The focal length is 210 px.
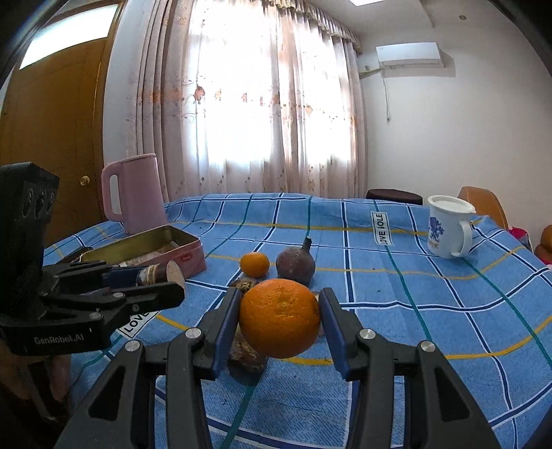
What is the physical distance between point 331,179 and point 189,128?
1451 millimetres

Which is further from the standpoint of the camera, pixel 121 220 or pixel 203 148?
pixel 203 148

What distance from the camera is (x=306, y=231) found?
1.414 ft

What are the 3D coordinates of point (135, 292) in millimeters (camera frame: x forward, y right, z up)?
(109, -90, -34)

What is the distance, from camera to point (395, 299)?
0.21 metres

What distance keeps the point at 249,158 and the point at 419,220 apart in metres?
1.23

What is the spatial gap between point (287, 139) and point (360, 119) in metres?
1.20

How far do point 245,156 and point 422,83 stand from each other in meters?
2.19

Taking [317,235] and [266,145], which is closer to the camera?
[317,235]

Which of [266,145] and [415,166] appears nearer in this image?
[266,145]

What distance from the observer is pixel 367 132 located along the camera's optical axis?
7.216 feet

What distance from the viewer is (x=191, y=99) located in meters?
1.00

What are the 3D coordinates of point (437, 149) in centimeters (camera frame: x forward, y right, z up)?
(165.8, 171.5, 96.0)

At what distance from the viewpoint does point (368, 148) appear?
7.447ft

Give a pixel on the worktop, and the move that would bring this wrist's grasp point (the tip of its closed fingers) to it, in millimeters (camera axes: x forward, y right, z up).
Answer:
[431,311], offset (50, 169, -45)

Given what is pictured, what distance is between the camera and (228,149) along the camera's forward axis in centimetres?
127.7

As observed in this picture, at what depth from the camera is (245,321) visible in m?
0.10

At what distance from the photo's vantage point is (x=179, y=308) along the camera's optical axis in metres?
0.22
